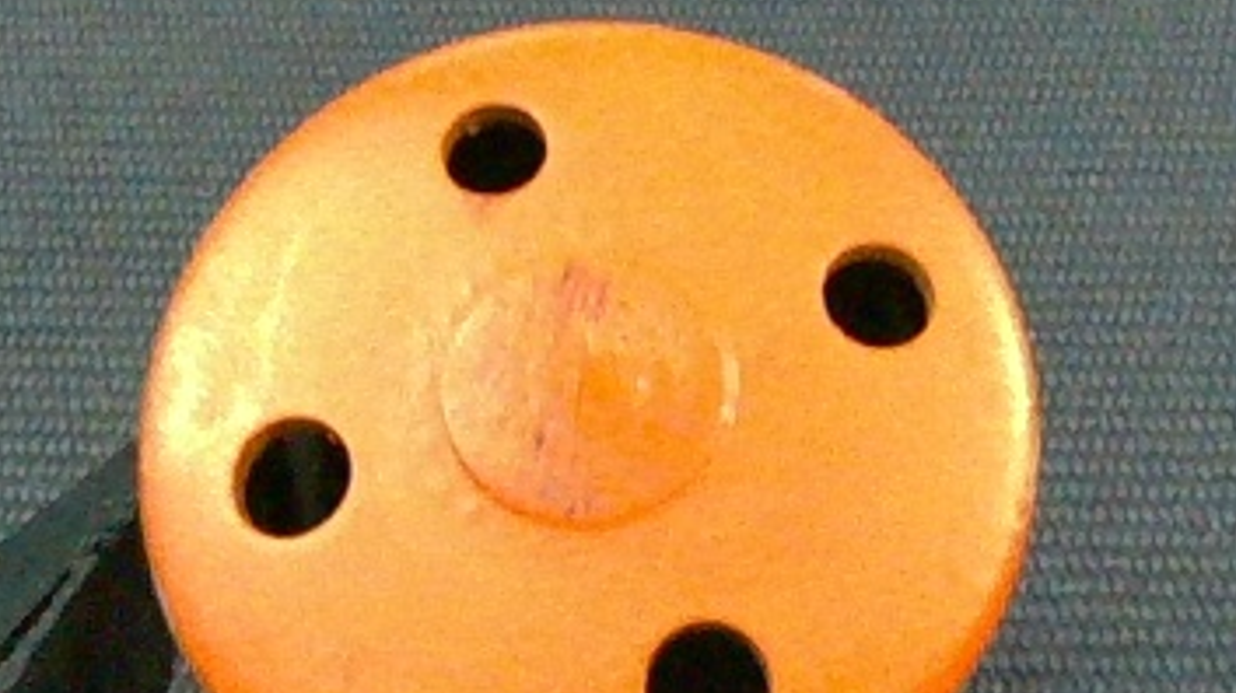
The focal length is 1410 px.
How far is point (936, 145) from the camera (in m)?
0.17
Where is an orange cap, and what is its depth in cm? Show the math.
Position in the image: (589, 491)
Opposite edges: (141, 458), (1034, 458)
Span in the image = 1034 - 141 = 893 px
True span ≈ 4.7 cm
Distance from the camera = focal length · true span / span in the image = 1410 · 4.7 / 893 = 7.4 cm
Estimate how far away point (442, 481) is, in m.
0.07
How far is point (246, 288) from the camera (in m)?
0.08
